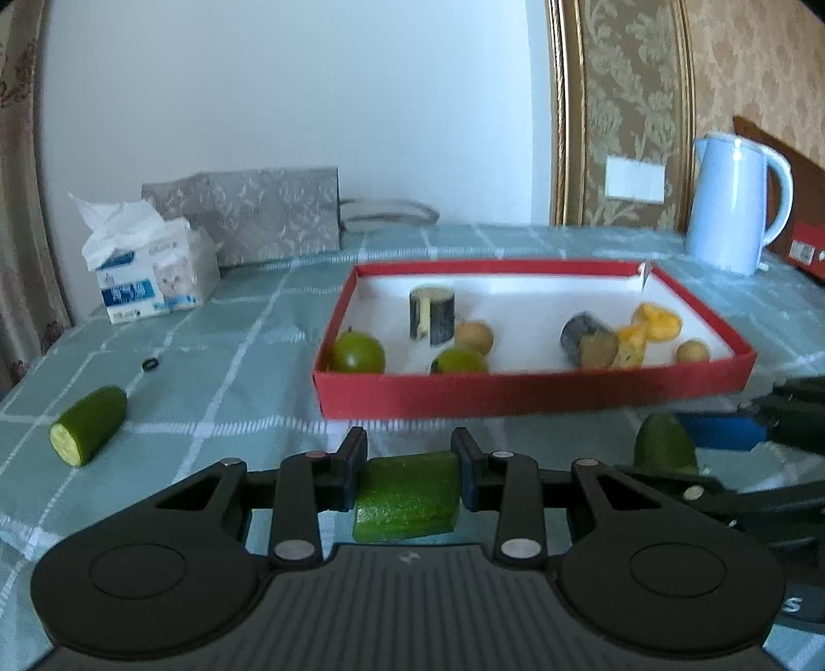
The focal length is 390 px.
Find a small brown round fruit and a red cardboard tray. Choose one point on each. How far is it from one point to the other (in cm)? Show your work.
Small brown round fruit: pixel (471, 334), depth ≈ 26.3 cm
Red cardboard tray: pixel (525, 299), depth ≈ 35.9 cm
Offset across the image ≈ 7.8 cm
Depth offset = 35.9 − 26.3 = 9.6 cm
Total distance = √(offset across the image² + depth offset²) = √(7.8² + 9.6²) = 12.4 cm
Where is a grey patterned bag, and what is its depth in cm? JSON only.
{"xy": [276, 213], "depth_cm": 47.6}
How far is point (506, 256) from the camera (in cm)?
49.0
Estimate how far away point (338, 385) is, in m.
0.208
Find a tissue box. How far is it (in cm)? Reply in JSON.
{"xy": [173, 273], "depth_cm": 35.6}
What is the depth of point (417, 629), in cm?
4.2
